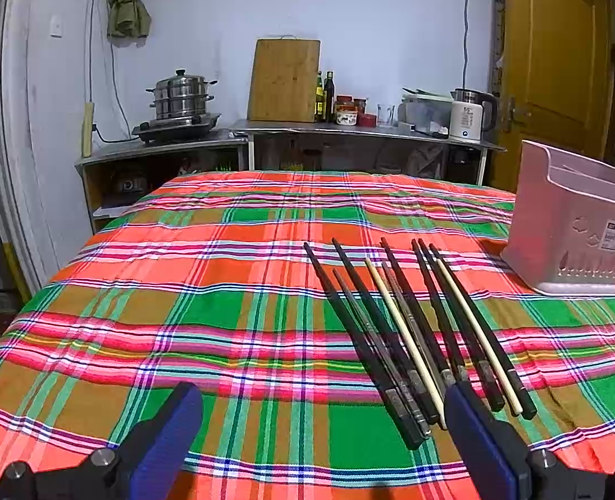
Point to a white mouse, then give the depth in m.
There isn't a white mouse in this view.
the pink utensil basket vs the spot at [415, 170], which is further away
Use a full sentence.
In terms of distance to the camera, between the pink utensil basket and the spot at [415, 170] the larger belongs to the spot at [415, 170].
Give me the depth of the spot at [310, 238]. No need to be exact. Use a full sentence.
The range from the camera to the spot at [310, 238] is 0.36 m.
Give a pixel on the plaid tablecloth, and its distance along the optical axis in m.
[226, 332], 0.23 m
